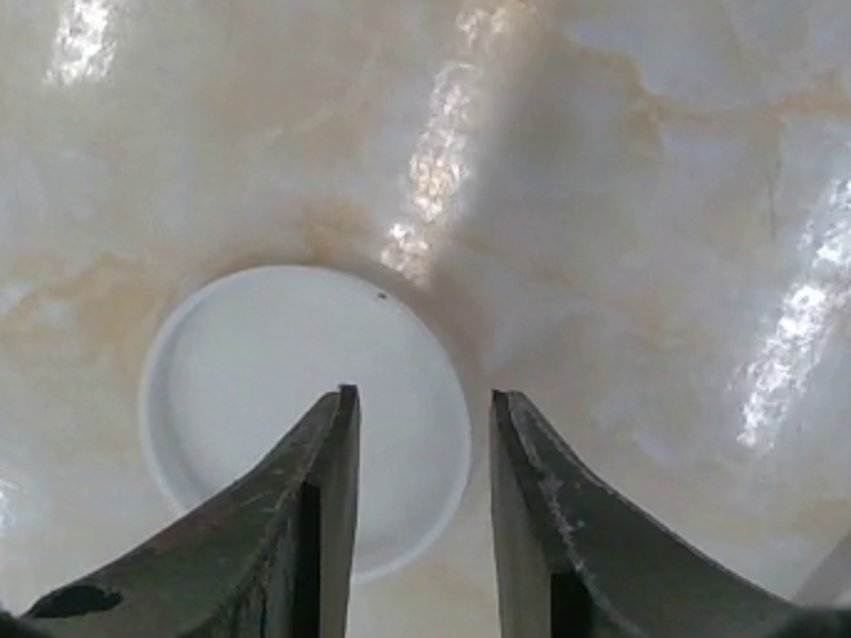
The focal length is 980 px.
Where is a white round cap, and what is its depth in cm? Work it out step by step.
Pixel: (264, 341)
Edge pixels: (152, 344), (468, 475)
Apparent size = sqrt((468 - 152)**2 + (475 - 344)**2) = 342 px
Physical size ~ 6.8 cm
Depth = focal length * physical size / apparent size = 980 * 6.8 / 342 = 19.5 cm
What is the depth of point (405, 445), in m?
0.191
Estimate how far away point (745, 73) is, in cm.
16.2
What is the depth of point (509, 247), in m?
0.177
